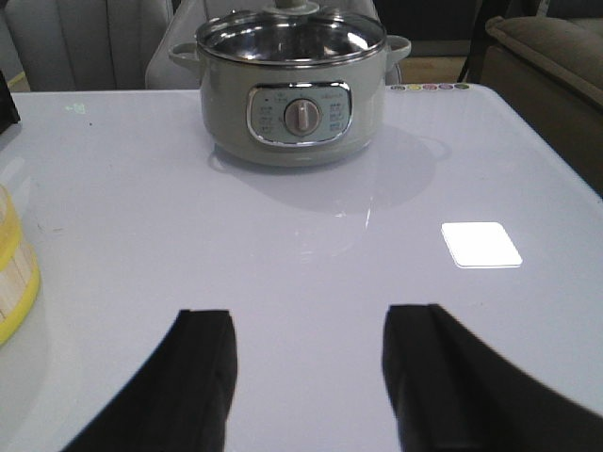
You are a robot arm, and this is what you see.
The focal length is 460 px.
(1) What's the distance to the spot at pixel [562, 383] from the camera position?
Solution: Estimated at 13.7 in.
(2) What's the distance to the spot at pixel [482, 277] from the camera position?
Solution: Estimated at 17.1 in.
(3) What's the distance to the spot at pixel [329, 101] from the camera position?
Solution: Estimated at 20.5 in.
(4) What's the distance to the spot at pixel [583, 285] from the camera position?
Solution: Estimated at 16.9 in.
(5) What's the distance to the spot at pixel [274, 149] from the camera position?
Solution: Estimated at 21.6 in.
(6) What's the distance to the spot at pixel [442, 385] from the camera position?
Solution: Estimated at 3.4 in.
